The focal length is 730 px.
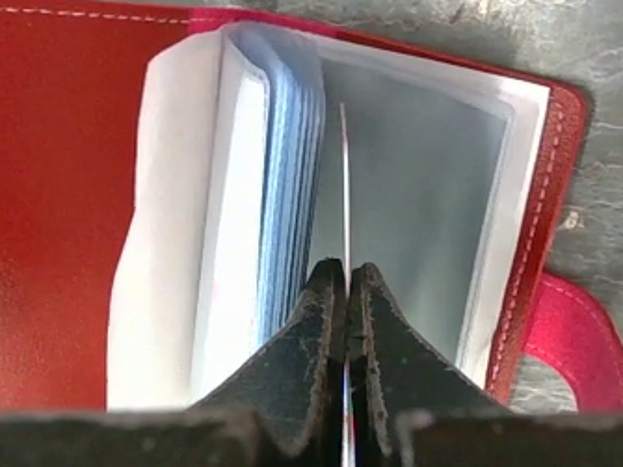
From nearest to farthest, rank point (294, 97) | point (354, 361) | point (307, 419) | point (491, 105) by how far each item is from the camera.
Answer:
point (307, 419), point (354, 361), point (294, 97), point (491, 105)

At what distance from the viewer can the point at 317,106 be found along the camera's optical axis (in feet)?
0.441

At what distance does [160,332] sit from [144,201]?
0.091 feet

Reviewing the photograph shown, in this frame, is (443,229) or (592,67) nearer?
(592,67)

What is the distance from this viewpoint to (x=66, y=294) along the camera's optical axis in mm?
152

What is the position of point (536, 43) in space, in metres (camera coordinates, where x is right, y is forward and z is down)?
(0.047, 0.146, -0.039)

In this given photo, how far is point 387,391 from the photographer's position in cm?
8.5

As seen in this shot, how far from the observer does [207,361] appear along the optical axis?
15.5 cm

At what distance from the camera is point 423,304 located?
0.568ft

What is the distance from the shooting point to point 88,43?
0.139 m

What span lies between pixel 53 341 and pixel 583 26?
0.412ft

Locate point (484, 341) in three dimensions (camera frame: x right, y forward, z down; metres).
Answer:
(0.041, 0.170, 0.025)

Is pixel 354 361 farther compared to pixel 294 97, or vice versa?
pixel 294 97

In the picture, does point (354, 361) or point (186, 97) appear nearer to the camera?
point (354, 361)

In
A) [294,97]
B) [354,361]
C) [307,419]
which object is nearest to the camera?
[307,419]

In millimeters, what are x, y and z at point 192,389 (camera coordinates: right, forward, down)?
(-25, 159, 33)

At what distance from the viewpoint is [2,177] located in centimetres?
13.9

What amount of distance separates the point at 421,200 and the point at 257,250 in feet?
0.147

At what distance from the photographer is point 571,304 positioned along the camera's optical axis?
0.158 m

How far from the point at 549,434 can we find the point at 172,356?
13.0cm

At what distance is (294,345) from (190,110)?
0.061 metres

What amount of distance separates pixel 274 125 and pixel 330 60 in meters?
0.043

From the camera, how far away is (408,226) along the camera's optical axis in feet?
0.554
